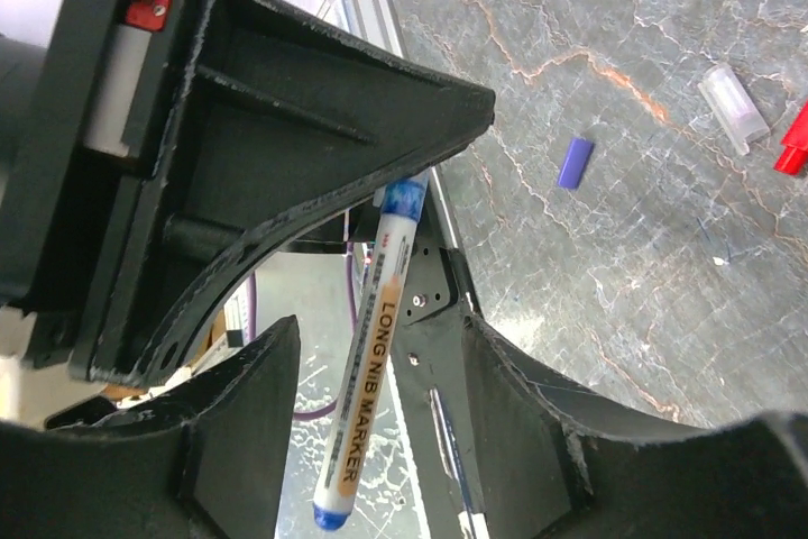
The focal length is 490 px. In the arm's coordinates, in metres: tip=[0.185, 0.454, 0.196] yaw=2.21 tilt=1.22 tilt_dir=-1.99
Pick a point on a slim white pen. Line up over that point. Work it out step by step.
Slim white pen: at (333, 500)
Where the gripper would land: (380, 325)
Offset right in the image ~ -0.001 m
Offset up in the image ~ -0.049 m
Image right, in the arm's axes = (cos(yaw), sin(yaw)) = (cos(2.21), sin(2.21)) = (-0.597, 0.803)
Image up, in the arm's axes = (-sin(yaw), cos(yaw)) = (-0.803, -0.597)
Move = offset right * image right + offset up * image up = -0.001 * (-0.597, 0.803) + (-0.049) * (-0.803, -0.597) = (0.040, 0.028) m
Goal = tip + move = (0.185, 0.454) + (0.040, 0.028) = (0.225, 0.482) m
Length of the move = sqrt(0.040**2 + 0.028**2) = 0.049 m
Already lined up (within 0.02 m)? 0.049 >= 0.02, so no
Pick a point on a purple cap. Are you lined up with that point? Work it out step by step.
Purple cap: at (581, 146)
Where the gripper would land: (380, 325)
Offset right in the image ~ -0.038 m (measured in the arm's xy plane; from this camera angle, the point appears right of the landing spot)
Offset up in the image ~ 0.102 m
Image right, in the arm's axes = (cos(yaw), sin(yaw)) = (cos(2.21), sin(2.21)) = (-0.597, 0.803)
Image up, in the arm's axes = (-sin(yaw), cos(yaw)) = (-0.803, -0.597)
Move = offset right * image right + offset up * image up = -0.038 * (-0.597, 0.803) + 0.102 * (-0.803, -0.597) = (-0.059, -0.091) m
Goal = tip + move = (0.185, 0.454) + (-0.059, -0.091) = (0.126, 0.363) m
Length of the move = sqrt((-0.059)**2 + (-0.091)**2) = 0.108 m
Lined up (within 0.02 m)? 0.108 >= 0.02, so no
